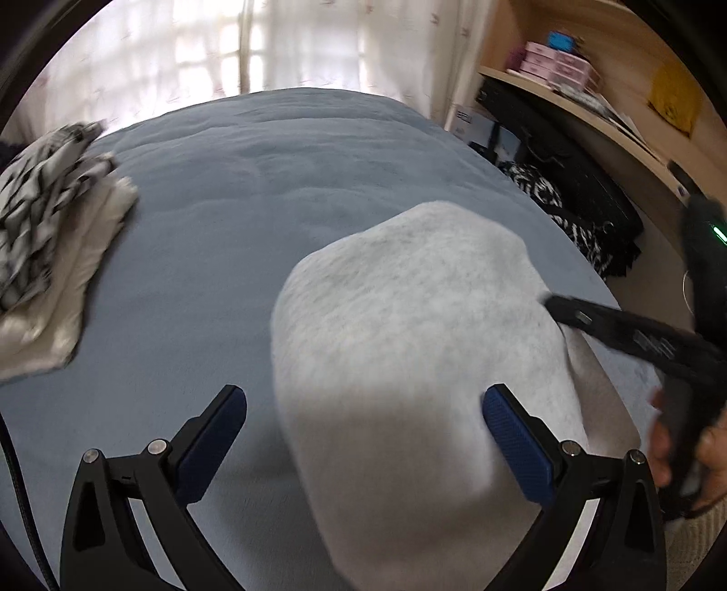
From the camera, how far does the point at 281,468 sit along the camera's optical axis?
0.173 metres

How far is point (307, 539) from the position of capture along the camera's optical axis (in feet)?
0.469

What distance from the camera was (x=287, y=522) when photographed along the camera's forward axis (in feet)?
0.487

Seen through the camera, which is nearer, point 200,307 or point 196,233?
point 200,307

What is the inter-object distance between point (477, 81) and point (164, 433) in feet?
4.440

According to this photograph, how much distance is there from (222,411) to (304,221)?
289mm

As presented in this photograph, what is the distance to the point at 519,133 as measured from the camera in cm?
68.7

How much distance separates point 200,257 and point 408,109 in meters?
0.834

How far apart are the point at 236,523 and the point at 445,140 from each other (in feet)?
2.649

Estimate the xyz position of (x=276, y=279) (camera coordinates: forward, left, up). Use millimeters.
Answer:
(277, 87, 30)

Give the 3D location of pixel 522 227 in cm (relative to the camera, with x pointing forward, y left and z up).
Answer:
(40.7, -27.5, 13.8)

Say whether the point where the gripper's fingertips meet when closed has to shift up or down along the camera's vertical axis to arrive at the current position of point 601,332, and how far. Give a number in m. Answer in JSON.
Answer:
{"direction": "up", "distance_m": 0.021}

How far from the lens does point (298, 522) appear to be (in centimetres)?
15.0

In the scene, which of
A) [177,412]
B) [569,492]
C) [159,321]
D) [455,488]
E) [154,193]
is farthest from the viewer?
[154,193]

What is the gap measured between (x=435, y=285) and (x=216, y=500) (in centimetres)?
20.4

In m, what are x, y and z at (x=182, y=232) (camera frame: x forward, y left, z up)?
(0.299, 0.232, 0.098)

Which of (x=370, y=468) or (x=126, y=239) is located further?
(x=126, y=239)

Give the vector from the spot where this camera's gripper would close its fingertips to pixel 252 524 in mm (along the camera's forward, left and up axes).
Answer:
(11, 76, -116)

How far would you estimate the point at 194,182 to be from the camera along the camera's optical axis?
36.1 cm

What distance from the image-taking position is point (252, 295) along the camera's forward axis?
26.0 centimetres

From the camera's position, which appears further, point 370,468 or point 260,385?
point 260,385

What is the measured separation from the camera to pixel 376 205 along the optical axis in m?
0.375

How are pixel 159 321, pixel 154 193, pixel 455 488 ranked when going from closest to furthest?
pixel 455 488 → pixel 159 321 → pixel 154 193

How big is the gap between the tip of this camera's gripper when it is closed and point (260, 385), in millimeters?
114

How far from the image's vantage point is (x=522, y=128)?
664 millimetres

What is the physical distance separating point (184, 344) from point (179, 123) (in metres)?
0.742

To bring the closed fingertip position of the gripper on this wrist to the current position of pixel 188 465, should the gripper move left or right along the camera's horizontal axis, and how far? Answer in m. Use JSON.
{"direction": "left", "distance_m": 0.052}
